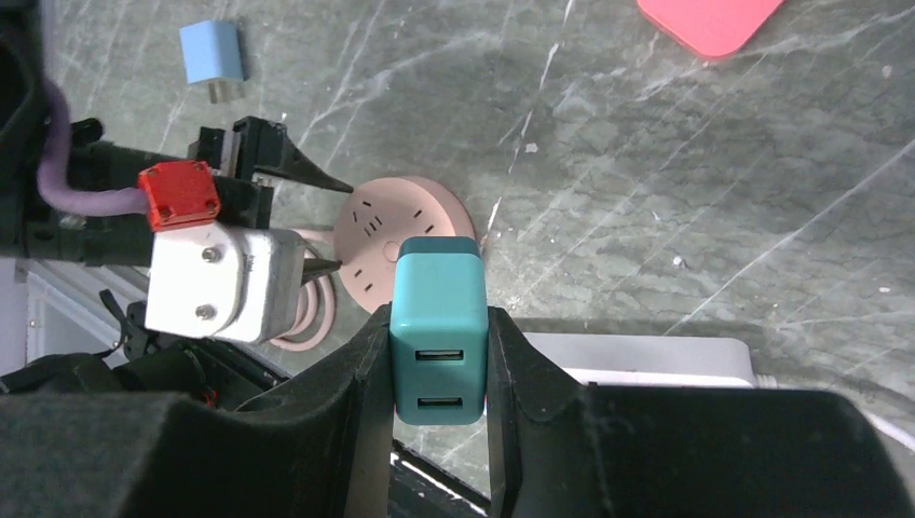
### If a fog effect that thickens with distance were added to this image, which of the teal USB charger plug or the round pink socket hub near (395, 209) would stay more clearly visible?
the teal USB charger plug

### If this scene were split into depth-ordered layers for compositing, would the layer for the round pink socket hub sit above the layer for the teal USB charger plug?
no

